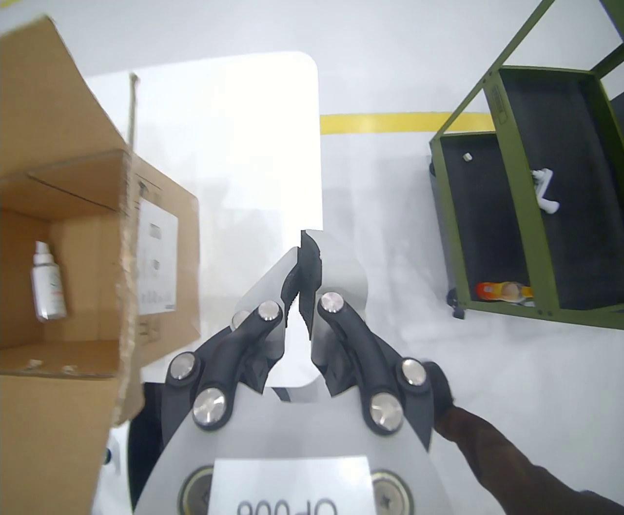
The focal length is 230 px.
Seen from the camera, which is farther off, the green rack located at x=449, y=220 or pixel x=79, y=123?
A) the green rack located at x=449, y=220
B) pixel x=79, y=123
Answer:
A
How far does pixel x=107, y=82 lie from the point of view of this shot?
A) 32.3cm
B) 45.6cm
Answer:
B
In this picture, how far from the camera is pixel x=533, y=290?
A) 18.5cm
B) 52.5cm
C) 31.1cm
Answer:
B
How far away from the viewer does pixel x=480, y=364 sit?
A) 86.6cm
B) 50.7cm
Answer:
A
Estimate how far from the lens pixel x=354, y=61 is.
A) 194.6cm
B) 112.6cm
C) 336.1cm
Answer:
B
